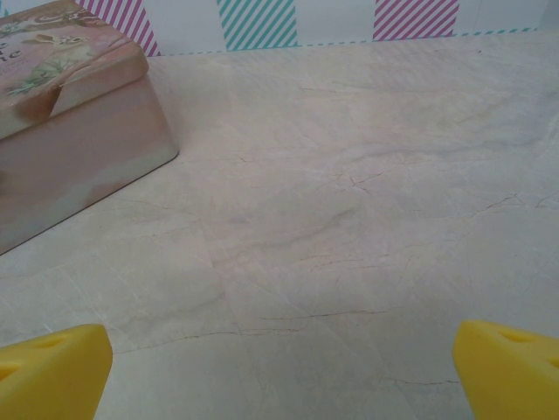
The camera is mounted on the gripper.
By how much does the camera's distance to the point at (542, 94) exceed its distance to the point at (67, 392)? Measure in mm. A rough figure will do. Tell me briefly.
Answer: Depth difference is 203mm.
Is the point at (446, 250) in excess of 500mm from the lens?
Answer: no
What's the spatial distance between the point at (446, 250) and the point at (245, 212)? Measure in mm. A rough figure will do. Tell me briefly.
Answer: approx 124mm
Is the point at (530, 186) at less than 300mm from the camera?
Answer: yes
Tell me the distance from the viewpoint to the point at (355, 292). Measure in mm. A rough figure will do. Tell me briefly.
Answer: It's about 183mm away.
